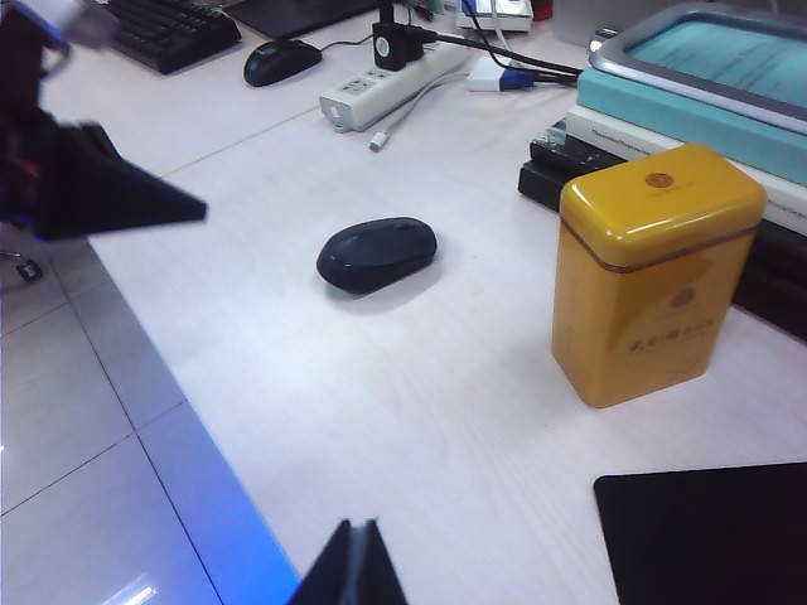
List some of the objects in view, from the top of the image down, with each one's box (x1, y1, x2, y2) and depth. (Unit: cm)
- black keyboard: [103, 0, 241, 74]; 87.5 cm
- black power plug: [372, 21, 410, 72]; 64.8 cm
- black computer mouse: [243, 40, 322, 87]; 76.3 cm
- white power strip: [320, 42, 467, 132]; 62.5 cm
- teal box: [578, 68, 807, 185]; 36.9 cm
- white USB cable: [369, 72, 469, 153]; 61.1 cm
- white box: [565, 105, 807, 236]; 36.5 cm
- yellow tin box: [552, 144, 765, 407]; 26.7 cm
- black computer mouse: [316, 218, 436, 294]; 43.7 cm
- black mouse pad: [594, 463, 807, 605]; 28.7 cm

